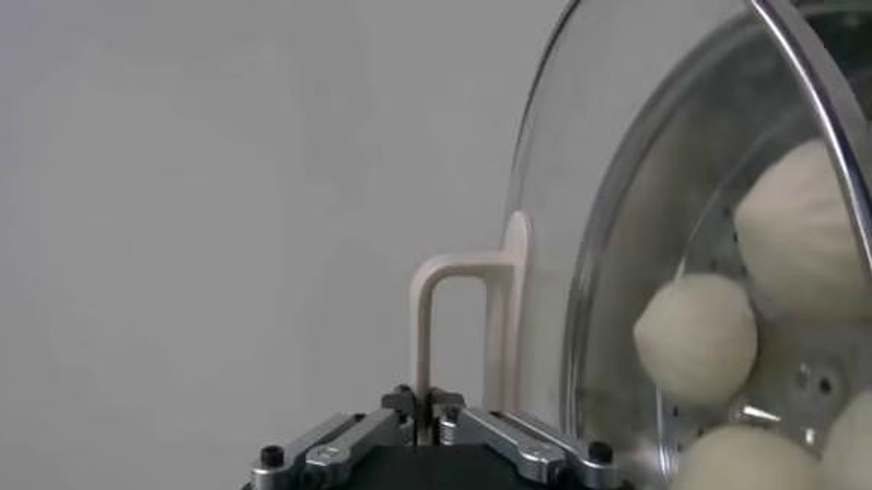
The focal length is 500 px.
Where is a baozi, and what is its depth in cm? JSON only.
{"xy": [695, 335], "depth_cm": 27.9}
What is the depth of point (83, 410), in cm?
59.2
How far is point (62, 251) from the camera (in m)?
0.57
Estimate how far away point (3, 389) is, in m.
0.60
